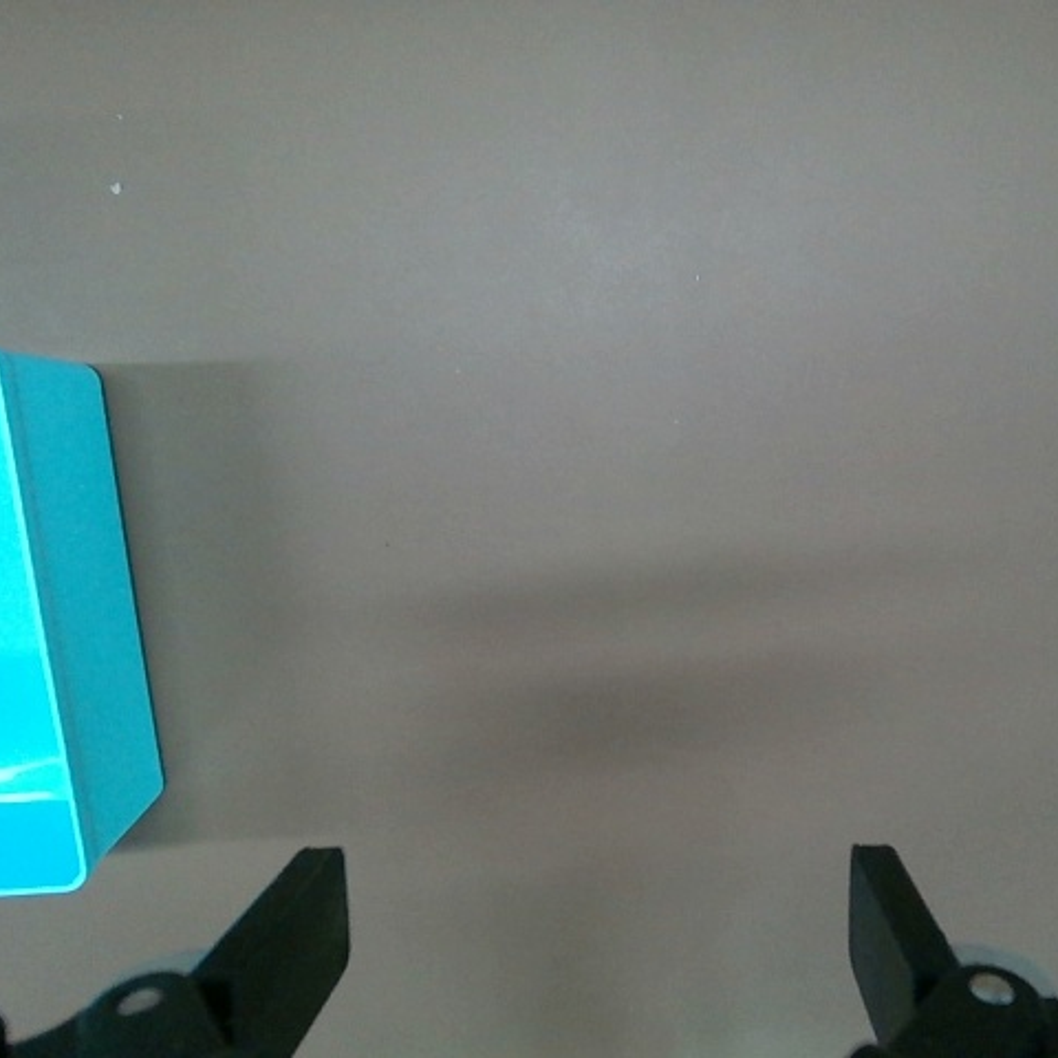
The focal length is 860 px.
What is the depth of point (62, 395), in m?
0.50
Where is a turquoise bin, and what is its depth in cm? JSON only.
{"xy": [14, 781], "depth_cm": 59.2}
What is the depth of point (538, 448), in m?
0.55
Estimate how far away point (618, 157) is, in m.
0.52
